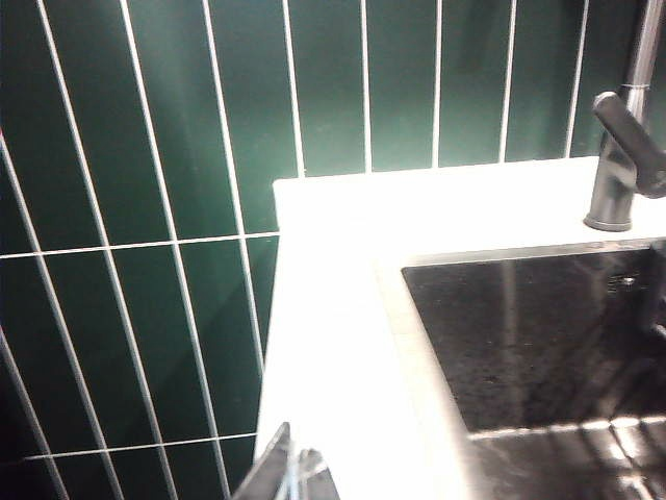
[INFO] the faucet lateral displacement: right 26.4 cm
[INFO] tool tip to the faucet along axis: 34.5 cm
